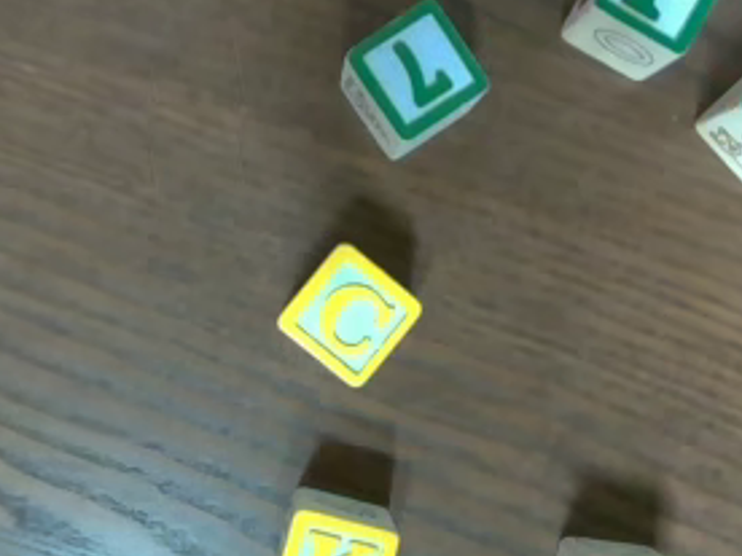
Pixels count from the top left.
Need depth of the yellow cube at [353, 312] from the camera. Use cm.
24 cm
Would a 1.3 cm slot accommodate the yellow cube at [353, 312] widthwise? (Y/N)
N
